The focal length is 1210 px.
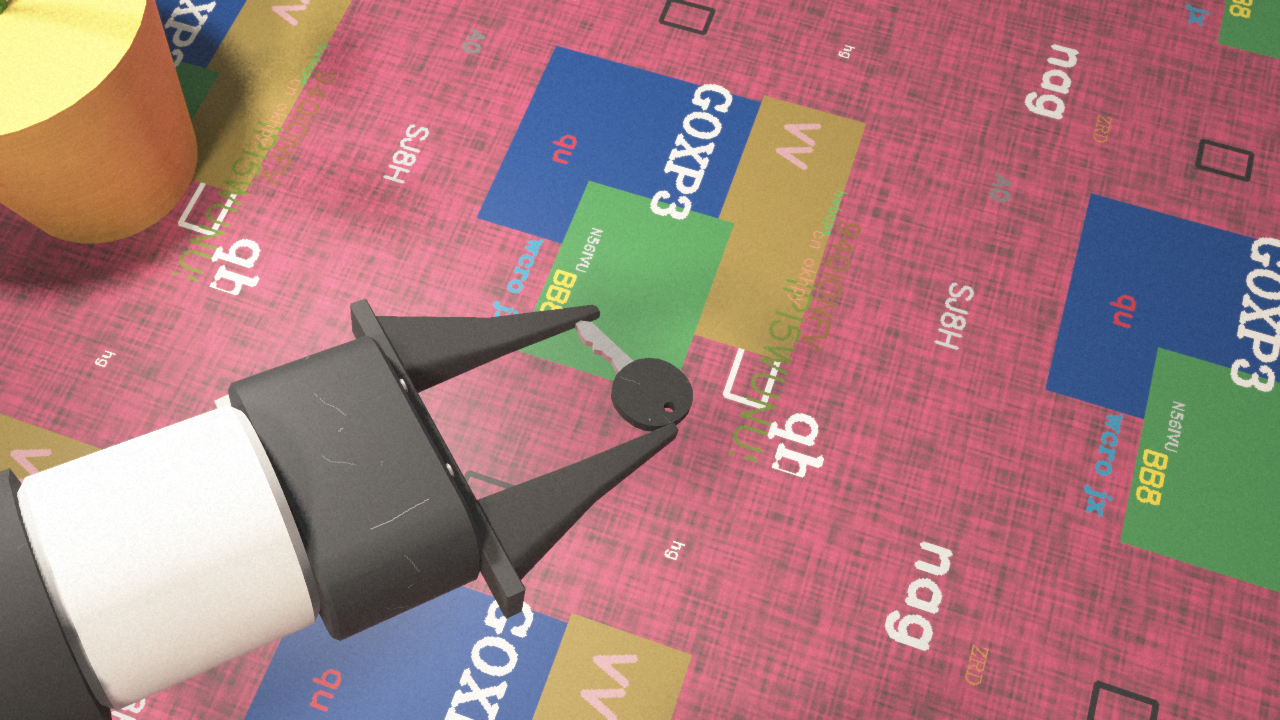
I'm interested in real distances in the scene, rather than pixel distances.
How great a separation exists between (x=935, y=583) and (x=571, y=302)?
0.754ft

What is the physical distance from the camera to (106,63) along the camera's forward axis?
54.1 centimetres

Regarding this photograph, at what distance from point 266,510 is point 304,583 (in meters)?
0.024

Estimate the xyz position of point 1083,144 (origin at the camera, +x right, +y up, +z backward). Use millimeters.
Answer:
(244, 119, -668)

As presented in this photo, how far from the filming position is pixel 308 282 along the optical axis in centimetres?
64.0

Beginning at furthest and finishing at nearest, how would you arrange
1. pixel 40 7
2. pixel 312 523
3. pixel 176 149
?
pixel 176 149 > pixel 40 7 > pixel 312 523

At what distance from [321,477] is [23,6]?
339 mm

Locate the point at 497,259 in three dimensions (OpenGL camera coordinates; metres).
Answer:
(-0.076, 0.053, -0.644)

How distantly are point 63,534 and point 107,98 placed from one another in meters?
0.299

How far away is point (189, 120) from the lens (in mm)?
655

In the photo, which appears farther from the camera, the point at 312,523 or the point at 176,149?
the point at 176,149

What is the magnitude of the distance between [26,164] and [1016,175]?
498mm

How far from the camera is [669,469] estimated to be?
0.595 meters

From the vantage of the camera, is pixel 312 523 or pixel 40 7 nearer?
pixel 312 523

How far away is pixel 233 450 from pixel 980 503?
1.232ft

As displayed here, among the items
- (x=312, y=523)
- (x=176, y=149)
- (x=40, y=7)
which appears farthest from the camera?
(x=176, y=149)

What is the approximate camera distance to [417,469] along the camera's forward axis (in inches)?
14.14

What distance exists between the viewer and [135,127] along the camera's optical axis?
1.910 ft

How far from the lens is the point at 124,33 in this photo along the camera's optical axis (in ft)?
1.797

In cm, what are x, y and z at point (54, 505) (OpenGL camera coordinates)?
(-15.5, -3.9, -32.1)

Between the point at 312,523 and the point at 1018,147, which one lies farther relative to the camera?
the point at 1018,147

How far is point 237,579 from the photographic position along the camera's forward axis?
1.077ft

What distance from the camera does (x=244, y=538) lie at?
1.078 feet
